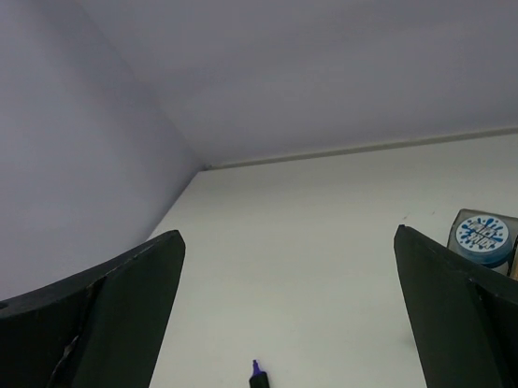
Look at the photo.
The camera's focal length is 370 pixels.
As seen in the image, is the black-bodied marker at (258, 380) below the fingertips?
Yes.
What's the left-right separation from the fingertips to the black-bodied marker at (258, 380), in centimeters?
It comes to 5.0 cm left.
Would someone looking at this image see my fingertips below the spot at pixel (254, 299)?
No.
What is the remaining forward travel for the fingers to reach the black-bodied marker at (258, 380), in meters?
0.037 m along the approach axis.
